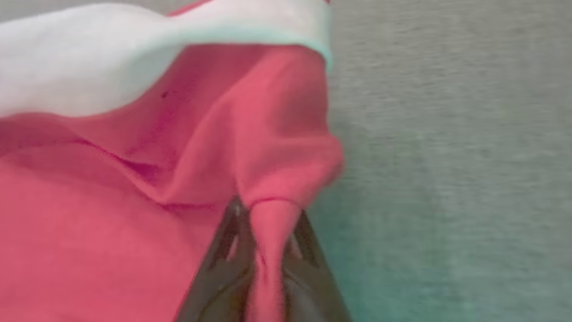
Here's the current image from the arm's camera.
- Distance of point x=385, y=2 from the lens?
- Maybe 18.2 cm.
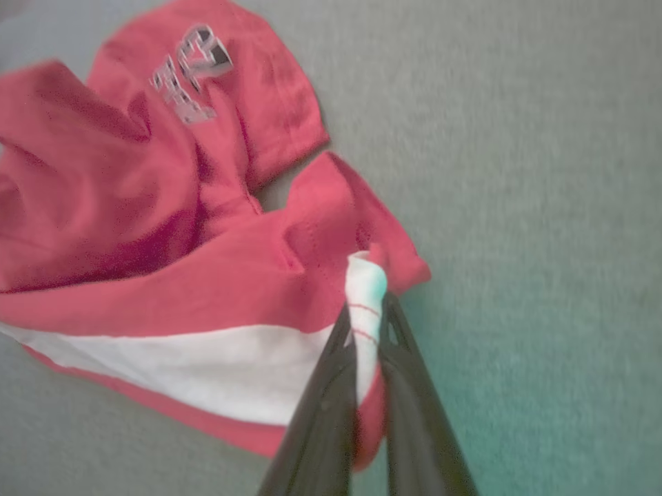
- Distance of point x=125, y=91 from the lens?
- Maybe 19.9 cm.
